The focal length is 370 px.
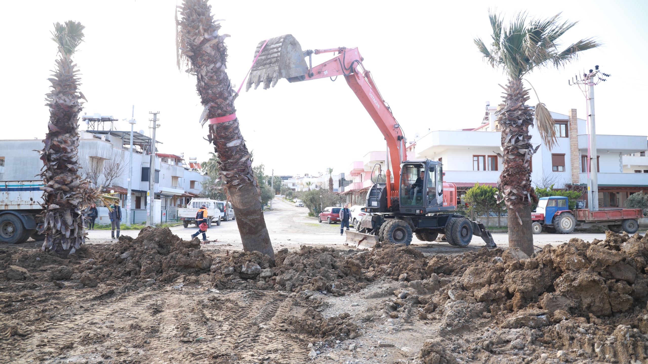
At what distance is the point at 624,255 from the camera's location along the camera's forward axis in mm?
4566

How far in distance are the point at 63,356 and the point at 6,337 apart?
97cm

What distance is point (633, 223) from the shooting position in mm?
21750

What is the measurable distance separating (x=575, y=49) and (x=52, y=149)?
43.1 feet

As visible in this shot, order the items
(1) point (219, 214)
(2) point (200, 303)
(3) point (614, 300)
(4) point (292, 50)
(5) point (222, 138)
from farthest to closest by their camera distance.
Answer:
(1) point (219, 214) → (4) point (292, 50) → (5) point (222, 138) → (2) point (200, 303) → (3) point (614, 300)

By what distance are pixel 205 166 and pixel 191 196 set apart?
14566mm

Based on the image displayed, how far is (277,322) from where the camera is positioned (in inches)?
195

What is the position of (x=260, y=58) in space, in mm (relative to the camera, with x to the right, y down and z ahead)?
(-1469, -2862, 8664)

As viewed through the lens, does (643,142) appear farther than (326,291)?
Yes

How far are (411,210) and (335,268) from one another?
269 inches

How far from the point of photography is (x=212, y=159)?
6556 centimetres

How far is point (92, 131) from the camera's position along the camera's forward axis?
4016cm

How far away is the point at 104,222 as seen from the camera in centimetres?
2878

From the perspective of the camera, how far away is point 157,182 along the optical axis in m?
44.7

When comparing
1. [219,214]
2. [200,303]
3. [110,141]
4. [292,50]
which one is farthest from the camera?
[110,141]

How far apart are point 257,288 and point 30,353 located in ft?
10.7

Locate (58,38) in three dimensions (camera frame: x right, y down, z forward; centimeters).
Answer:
(-674, -365, 948)

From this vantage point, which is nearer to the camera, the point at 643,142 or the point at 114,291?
the point at 114,291

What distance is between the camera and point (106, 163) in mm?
32938

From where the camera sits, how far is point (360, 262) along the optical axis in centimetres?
858

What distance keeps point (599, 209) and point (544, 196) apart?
11.6 feet

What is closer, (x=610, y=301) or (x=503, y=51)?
(x=610, y=301)

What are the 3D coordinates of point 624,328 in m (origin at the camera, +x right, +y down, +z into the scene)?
(3.07, 1.49, 3.82)
